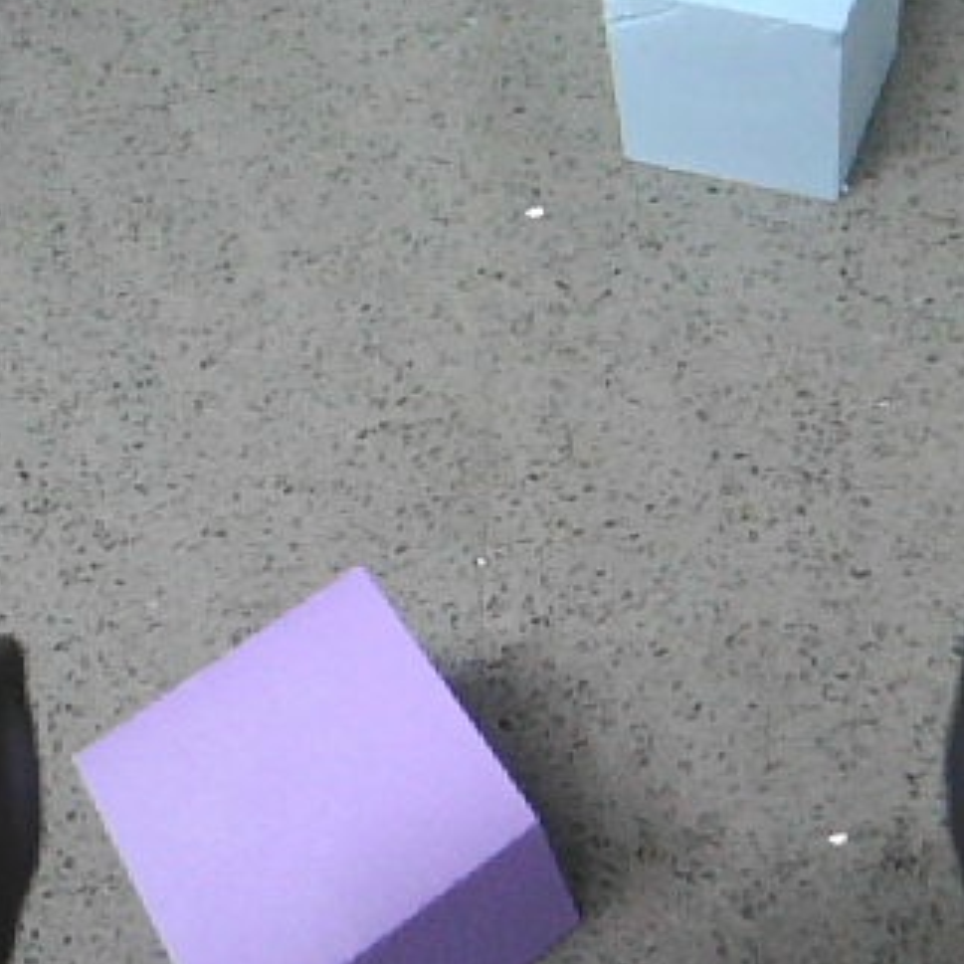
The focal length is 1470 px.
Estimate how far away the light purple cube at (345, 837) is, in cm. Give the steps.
Actual size ≈ 6.1 cm
Edge pixels: (168, 956), (489, 742)
Size in pixels = √((489 - 168)² + (956 - 742)²) = 386 px
Depth = focal length × actual size / size in pixels = 1470 × 6.1 / 386 = 23.2 cm
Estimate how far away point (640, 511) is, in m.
0.339
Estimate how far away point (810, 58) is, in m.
0.347
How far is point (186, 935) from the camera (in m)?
0.240
